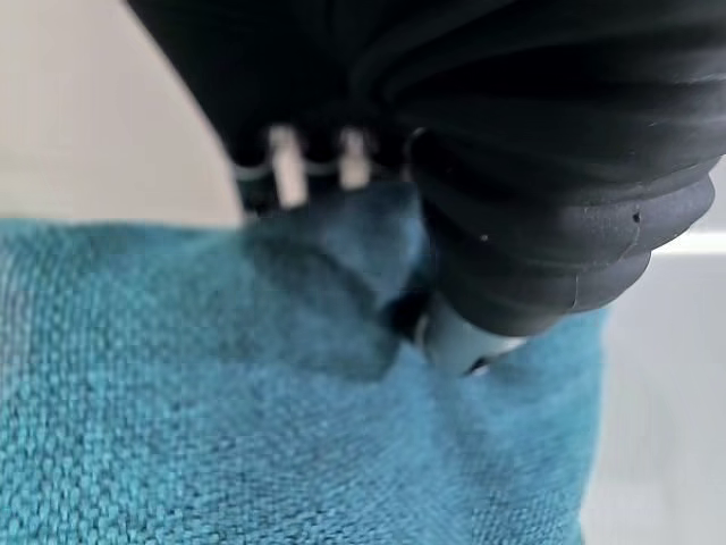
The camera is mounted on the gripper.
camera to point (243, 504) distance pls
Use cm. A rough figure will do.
8
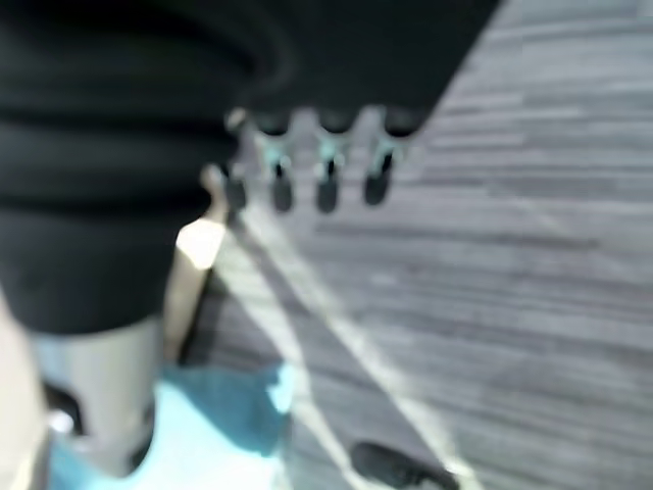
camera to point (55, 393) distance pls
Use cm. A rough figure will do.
14
